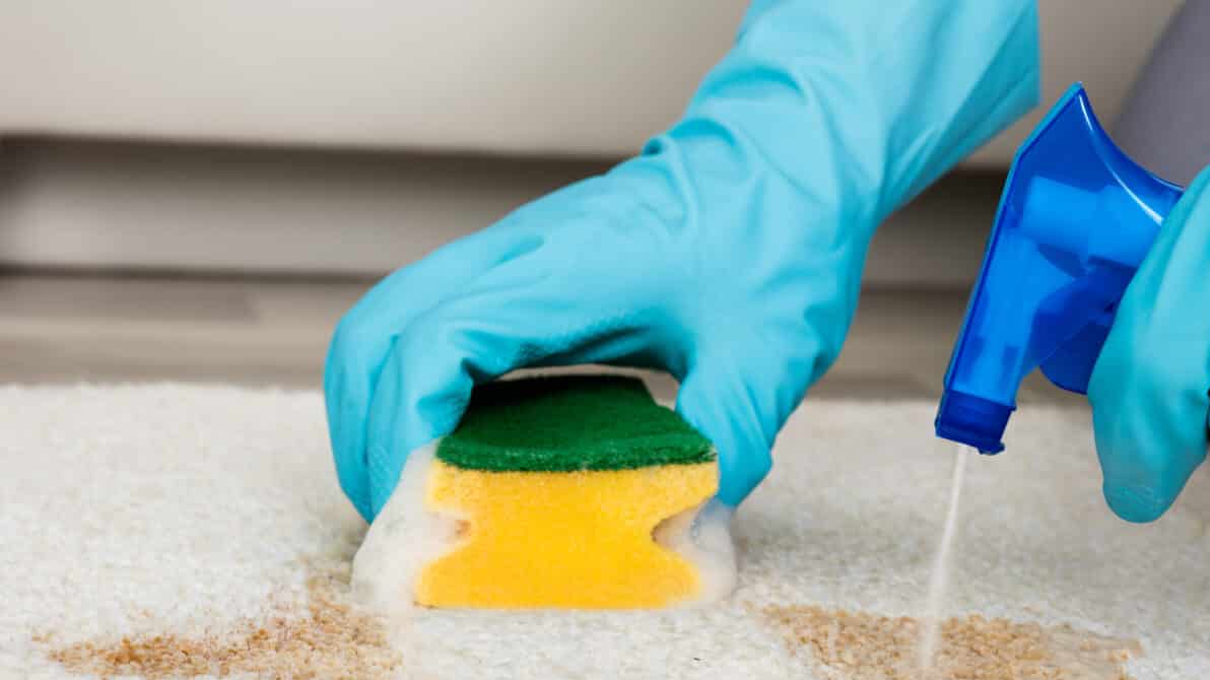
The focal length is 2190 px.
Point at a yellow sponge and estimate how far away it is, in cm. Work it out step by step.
Location: (553, 506)
Opposite edges: (367, 534), (718, 486)
Size in the image = √((718 − 367)² + (534 − 486)²) = 354 px
Actual size ≈ 8.5 cm
Depth = focal length × actual size / size in the image = 2190 × 8.5 / 354 = 52.6 cm
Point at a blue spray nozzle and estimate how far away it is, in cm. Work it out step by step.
Location: (1050, 271)
Opposite edges: (973, 445), (1107, 137)
Size in the image = √((1107 − 973)² + (445 − 137)²) = 336 px
Actual size ≈ 7.4 cm
Depth = focal length × actual size / size in the image = 2190 × 7.4 / 336 = 48.2 cm
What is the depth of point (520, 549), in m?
0.523
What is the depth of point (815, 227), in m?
0.597
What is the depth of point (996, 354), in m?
0.480
